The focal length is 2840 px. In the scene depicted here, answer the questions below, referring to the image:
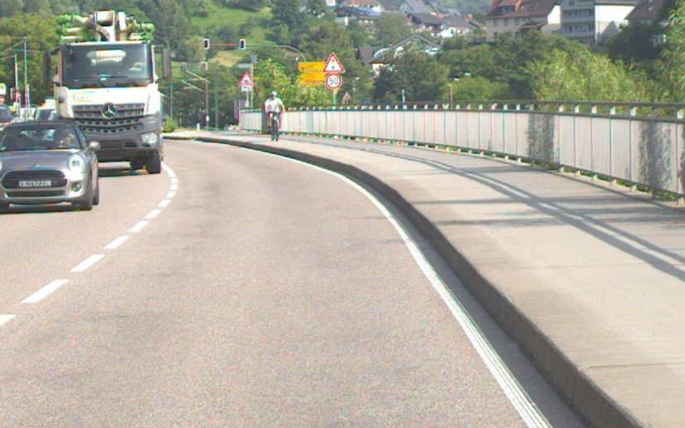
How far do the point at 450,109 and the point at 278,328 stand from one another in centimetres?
5526

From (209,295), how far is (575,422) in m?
9.45

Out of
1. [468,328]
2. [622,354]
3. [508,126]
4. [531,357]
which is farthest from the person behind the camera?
[508,126]

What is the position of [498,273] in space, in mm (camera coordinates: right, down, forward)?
(1277, 480, 23188)

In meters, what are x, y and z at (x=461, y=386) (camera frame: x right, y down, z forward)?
(0.64, 0.92, 15.38)

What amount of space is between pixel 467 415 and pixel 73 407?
6.68ft

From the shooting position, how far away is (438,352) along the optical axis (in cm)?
1737

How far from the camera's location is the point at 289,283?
79.0 ft

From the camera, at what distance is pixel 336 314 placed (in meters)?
20.4

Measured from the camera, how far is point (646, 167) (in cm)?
3982

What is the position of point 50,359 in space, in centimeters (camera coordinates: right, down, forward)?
(-178, 88, 1724)

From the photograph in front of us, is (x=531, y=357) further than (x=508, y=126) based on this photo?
No

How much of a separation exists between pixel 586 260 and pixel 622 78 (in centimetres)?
2635

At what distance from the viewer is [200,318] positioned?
2017 centimetres

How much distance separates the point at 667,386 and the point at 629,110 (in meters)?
28.4

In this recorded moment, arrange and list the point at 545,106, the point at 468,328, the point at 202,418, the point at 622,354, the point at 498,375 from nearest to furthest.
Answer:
the point at 202,418, the point at 622,354, the point at 498,375, the point at 468,328, the point at 545,106

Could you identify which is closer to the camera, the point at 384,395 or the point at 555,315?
the point at 384,395

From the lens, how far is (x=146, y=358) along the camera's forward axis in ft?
56.6

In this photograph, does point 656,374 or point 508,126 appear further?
point 508,126

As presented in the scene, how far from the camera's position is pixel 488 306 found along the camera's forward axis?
2099 cm

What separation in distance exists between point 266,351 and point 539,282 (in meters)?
3.76

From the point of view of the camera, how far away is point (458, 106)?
72332 mm

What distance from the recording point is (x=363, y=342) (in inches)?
716
